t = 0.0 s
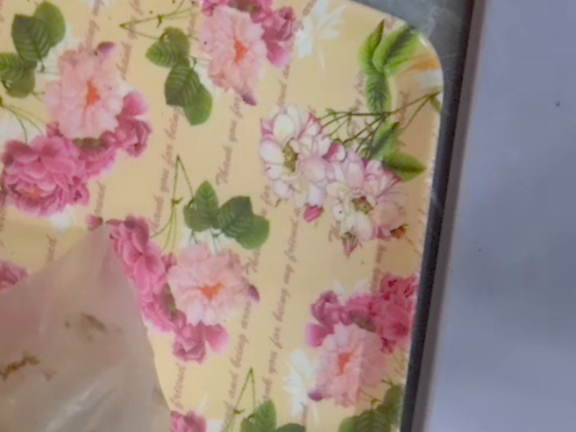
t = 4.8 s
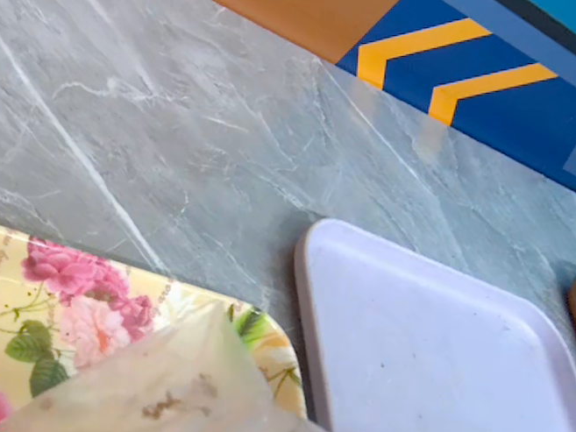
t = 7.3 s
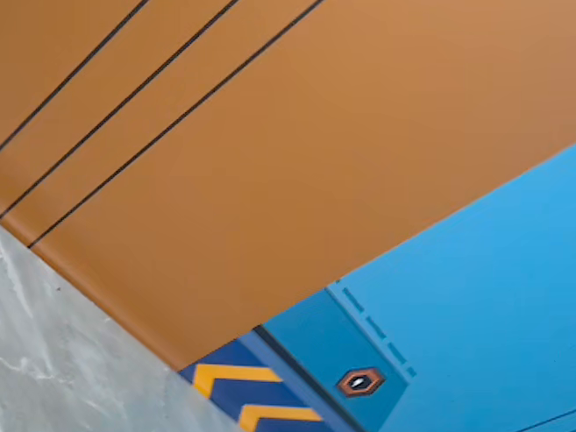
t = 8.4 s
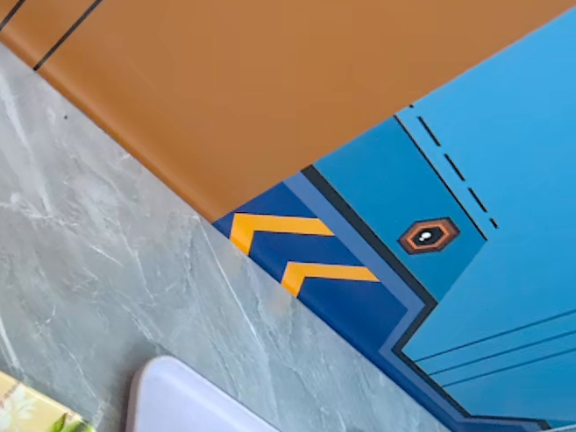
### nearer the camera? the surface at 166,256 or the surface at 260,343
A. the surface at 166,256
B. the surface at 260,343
A. the surface at 166,256

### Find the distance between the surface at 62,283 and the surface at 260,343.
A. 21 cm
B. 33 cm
A. 21 cm

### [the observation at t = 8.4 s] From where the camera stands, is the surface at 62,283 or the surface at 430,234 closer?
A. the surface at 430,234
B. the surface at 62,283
B. the surface at 62,283

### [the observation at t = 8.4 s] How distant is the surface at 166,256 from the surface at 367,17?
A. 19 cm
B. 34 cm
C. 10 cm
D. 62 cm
A. 19 cm

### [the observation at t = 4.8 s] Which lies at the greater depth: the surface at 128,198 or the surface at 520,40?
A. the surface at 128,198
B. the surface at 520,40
B. the surface at 520,40

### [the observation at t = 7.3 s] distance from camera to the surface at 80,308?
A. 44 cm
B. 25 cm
A. 44 cm

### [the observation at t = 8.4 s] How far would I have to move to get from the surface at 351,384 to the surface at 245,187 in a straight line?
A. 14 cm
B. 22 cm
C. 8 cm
B. 22 cm

